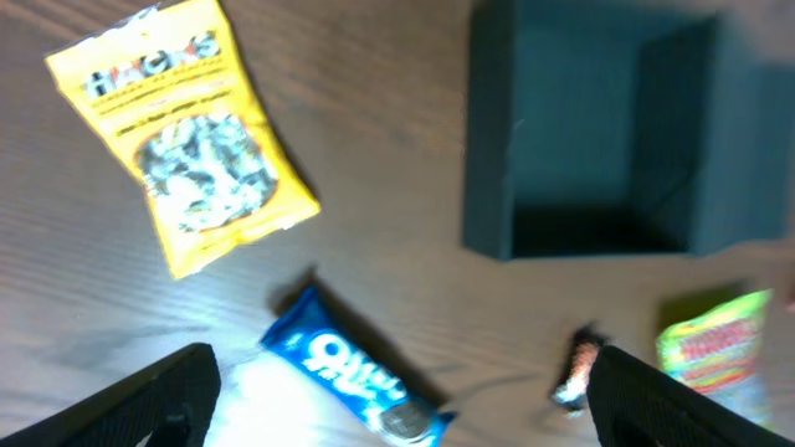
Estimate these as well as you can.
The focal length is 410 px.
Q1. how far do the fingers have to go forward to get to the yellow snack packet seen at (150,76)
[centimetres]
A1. 20.8 centimetres

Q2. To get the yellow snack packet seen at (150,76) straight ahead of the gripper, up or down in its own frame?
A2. up

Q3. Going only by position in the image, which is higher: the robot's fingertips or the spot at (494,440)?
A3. the robot's fingertips

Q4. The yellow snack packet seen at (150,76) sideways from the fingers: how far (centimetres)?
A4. 16.4 centimetres to the left

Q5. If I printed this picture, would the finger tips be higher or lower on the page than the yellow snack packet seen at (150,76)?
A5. lower

